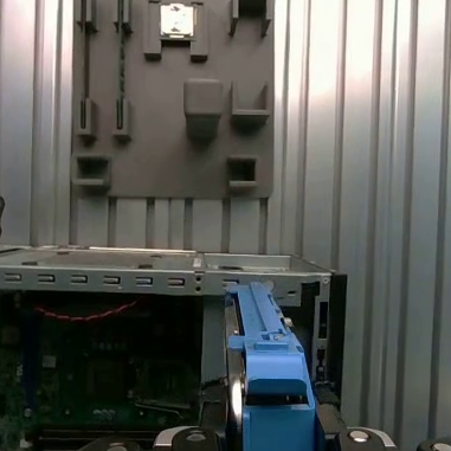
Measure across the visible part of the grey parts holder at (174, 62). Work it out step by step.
Actual span ≈ 20.3 cm
Edge pixels: (73, 90), (272, 93)
Span in the image = √((272 - 73)² + (93 - 90)²) = 199 px
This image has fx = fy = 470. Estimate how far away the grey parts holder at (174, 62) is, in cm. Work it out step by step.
Distance from the camera = focal length × actual span / span in the image = 470 × 20.3 / 199 = 47.9 cm
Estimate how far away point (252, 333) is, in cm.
16.3
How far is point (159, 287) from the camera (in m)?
0.322
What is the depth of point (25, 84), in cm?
48.0
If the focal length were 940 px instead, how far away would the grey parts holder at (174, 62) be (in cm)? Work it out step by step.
Distance from the camera = focal length × actual span / span in the image = 940 × 20.3 / 199 = 95.9 cm
